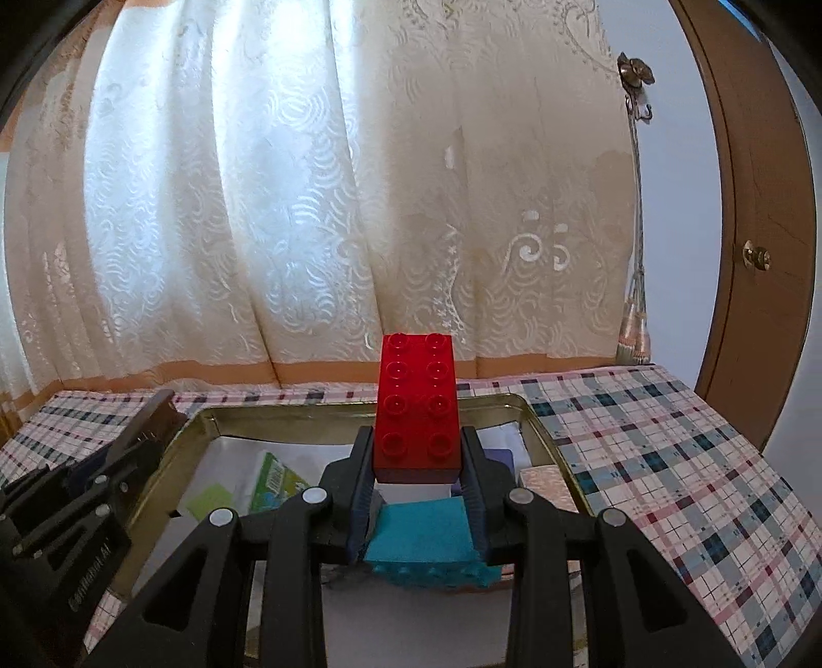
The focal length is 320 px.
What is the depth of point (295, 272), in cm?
30.9
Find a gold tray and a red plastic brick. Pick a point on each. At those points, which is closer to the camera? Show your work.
Gold tray: at (306, 423), depth ≈ 25.5 cm
Red plastic brick: at (417, 418), depth ≈ 11.3 cm
Depths: 11.3 < 25.5
Closer to the camera: red plastic brick
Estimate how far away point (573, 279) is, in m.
0.319
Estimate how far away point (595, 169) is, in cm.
25.7
